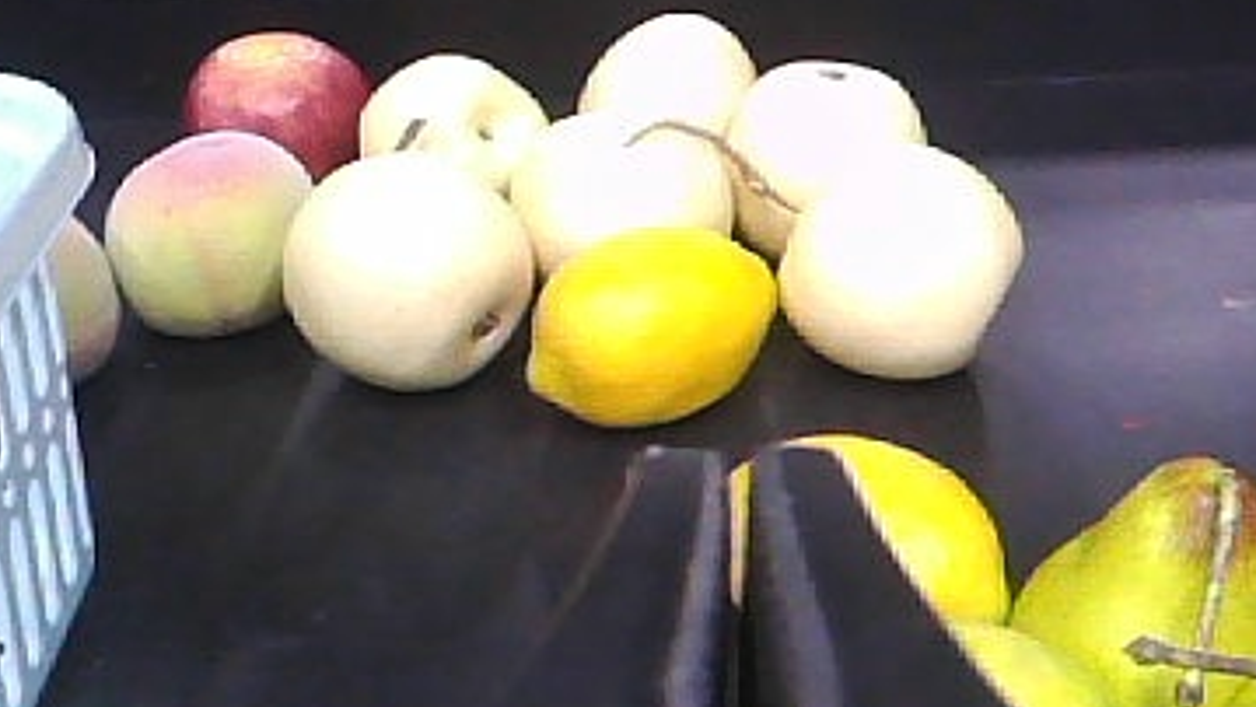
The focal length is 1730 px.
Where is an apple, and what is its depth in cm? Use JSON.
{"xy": [407, 253], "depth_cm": 58.6}
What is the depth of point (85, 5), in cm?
81.7
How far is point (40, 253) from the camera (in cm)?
43.6
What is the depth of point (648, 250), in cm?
58.3
